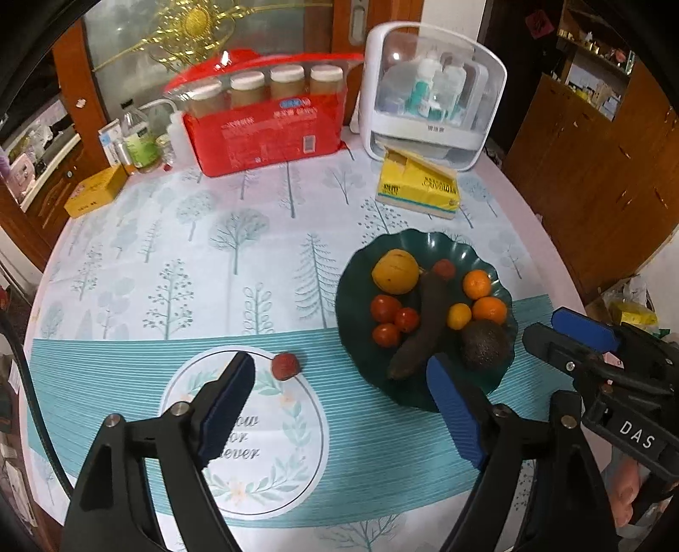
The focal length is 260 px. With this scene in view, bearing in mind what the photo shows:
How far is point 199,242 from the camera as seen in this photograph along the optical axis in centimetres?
35.2

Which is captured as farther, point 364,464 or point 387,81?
point 387,81

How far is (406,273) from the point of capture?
0.929ft

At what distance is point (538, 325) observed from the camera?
0.373 ft

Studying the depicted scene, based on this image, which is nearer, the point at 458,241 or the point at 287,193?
the point at 458,241

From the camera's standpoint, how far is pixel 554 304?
330 millimetres

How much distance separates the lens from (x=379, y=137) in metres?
0.419

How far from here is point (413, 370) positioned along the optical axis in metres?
0.246

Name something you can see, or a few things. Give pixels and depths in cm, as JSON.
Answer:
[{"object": "patterned tablecloth", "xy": [170, 263], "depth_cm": 33.1}, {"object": "yellow tissue pack", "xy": [418, 189], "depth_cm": 36.7}, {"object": "white storage case", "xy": [433, 94], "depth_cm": 36.4}, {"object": "dark green scalloped plate", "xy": [425, 246], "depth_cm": 34.5}, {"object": "long dark brown fruit", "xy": [425, 323], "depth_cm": 26.7}, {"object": "red package", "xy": [272, 128], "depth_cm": 37.2}]

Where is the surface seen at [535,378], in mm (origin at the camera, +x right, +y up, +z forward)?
(273, -126, 269)

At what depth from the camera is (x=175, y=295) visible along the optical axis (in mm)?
307

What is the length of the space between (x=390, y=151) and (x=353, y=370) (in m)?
0.354

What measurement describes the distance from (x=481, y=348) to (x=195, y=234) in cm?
42.0

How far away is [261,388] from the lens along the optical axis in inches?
10.20

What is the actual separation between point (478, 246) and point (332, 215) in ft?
0.785

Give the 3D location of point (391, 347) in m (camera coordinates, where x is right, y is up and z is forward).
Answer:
(0.059, -0.066, 0.280)

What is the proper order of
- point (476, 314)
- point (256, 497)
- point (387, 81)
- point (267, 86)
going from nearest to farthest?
point (256, 497) < point (476, 314) < point (267, 86) < point (387, 81)

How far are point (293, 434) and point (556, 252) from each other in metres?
0.565
